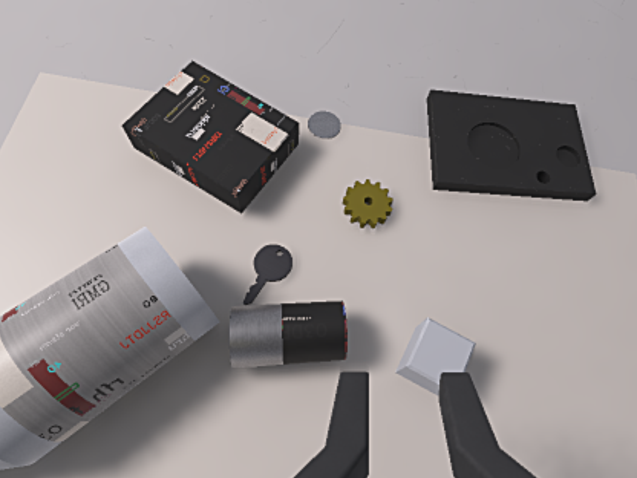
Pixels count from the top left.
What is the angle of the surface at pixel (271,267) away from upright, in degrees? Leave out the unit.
90
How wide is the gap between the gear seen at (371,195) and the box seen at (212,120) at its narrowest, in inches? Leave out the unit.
1.9
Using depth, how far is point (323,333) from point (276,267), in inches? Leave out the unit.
2.4
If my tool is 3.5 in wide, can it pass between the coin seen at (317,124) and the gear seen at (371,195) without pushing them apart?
nope
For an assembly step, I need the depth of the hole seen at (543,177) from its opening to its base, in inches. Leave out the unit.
0.4
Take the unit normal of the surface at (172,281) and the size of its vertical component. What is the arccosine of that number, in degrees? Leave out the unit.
21
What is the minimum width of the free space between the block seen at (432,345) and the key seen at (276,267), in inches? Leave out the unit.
3.3
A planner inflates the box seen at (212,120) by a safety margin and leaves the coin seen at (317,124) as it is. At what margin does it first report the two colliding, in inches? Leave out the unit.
0.5
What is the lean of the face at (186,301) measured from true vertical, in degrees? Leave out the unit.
48
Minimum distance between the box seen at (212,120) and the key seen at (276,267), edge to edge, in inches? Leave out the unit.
1.1
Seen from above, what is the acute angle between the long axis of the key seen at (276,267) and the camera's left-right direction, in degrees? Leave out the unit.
80
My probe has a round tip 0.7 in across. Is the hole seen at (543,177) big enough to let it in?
nope
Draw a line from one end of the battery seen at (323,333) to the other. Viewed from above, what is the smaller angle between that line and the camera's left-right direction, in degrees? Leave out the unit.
3
